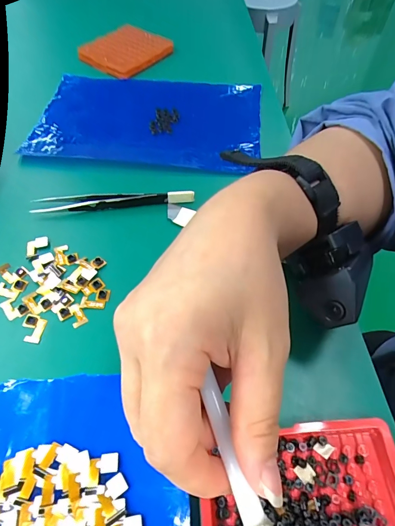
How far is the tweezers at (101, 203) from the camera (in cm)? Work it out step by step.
Opposite edges: (31, 209), (194, 199)
True span across the view ≈ 13.2 cm
Apparent span = √((194 − 31)² + (209 − 199)²) = 163 px
Focal length ≈ 340 px
Distance = focal length × true span / apparent span = 340 × 13.2 / 163 = 27.5 cm
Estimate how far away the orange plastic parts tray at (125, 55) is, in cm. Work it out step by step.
Opposite edges: (78, 56), (173, 43)
True span across the view ≈ 11.7 cm
Apparent span = √((173 − 78)² + (56 − 43)²) = 96 px
Distance = focal length × true span / apparent span = 340 × 11.7 / 96 = 41.4 cm
